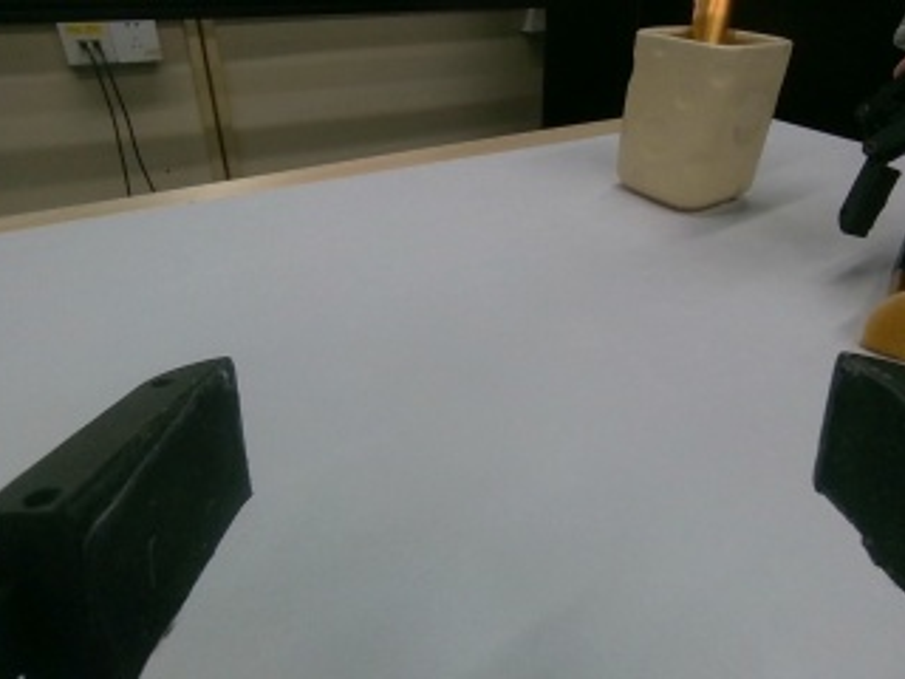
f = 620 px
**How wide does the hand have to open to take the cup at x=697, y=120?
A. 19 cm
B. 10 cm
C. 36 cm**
B. 10 cm

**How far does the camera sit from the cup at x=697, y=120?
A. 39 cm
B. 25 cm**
A. 39 cm

